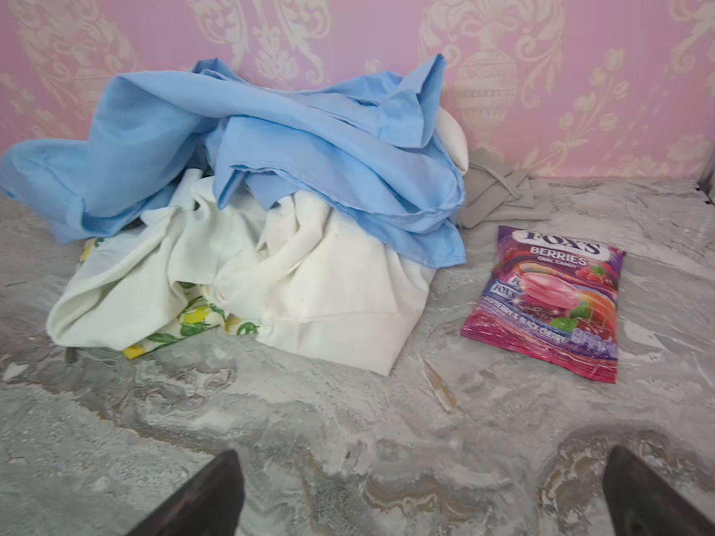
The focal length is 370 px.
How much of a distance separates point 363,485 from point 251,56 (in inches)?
19.31

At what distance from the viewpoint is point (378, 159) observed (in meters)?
0.342

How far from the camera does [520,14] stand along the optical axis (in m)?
0.388

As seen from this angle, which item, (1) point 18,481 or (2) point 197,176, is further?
(2) point 197,176

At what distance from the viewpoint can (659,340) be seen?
0.286m

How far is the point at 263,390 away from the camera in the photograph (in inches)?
13.32

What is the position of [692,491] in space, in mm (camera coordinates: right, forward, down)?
(222, 212, 140)

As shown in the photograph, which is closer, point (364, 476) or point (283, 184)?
point (364, 476)

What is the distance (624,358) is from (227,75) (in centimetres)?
53.6

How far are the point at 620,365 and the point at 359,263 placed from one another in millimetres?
235

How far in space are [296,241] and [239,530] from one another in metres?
0.190

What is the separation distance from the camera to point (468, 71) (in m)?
0.441

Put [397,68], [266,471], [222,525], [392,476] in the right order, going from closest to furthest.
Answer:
[222,525], [392,476], [266,471], [397,68]

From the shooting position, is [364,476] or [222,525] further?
[364,476]

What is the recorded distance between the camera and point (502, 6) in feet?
1.273

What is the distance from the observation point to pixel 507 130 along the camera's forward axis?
475mm

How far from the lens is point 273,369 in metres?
0.351

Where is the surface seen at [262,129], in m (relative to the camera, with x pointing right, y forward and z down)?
(-0.084, 0.356, -0.120)

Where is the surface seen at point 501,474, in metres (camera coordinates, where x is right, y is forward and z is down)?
(0.103, 0.248, 0.137)

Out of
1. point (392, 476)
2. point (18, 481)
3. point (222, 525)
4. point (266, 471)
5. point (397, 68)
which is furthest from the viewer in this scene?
point (397, 68)

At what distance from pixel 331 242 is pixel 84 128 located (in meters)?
0.567

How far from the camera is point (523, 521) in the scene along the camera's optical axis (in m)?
0.228
